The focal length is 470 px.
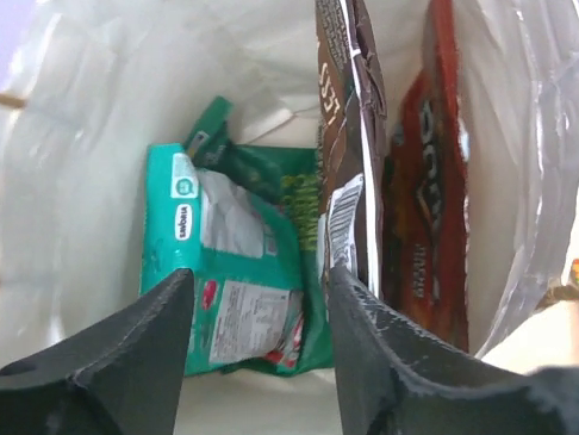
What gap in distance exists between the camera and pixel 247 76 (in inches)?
12.79

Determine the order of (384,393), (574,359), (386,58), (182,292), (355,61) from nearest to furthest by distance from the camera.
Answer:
(384,393) → (182,292) → (355,61) → (386,58) → (574,359)

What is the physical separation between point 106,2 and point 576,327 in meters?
0.44

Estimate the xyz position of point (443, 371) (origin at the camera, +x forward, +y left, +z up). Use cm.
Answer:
(7.0, -2.3, -2.3)

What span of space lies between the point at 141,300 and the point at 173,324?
0.41 inches

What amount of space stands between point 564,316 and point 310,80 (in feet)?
1.01

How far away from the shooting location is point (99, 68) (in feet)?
0.67

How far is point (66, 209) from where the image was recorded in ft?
0.66

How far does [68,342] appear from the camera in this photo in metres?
0.09

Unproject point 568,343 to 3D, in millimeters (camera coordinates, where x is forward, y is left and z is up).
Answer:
(412, -247, -111)

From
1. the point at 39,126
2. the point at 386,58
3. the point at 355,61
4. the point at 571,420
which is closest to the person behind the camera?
the point at 571,420

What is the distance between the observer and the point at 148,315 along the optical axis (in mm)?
102

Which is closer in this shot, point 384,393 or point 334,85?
point 384,393

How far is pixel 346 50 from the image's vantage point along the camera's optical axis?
165 mm

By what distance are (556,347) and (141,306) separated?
1.369 feet

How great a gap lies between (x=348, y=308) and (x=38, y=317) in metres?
0.14

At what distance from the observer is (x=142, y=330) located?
0.304 ft

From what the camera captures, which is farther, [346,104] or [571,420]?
[346,104]

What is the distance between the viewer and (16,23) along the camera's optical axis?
0.39 m

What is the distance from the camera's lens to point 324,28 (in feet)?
0.59

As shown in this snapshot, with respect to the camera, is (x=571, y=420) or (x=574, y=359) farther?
(x=574, y=359)

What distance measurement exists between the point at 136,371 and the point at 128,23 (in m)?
0.18

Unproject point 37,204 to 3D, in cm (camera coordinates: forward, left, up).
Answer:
(18.6, 10.3, 0.5)
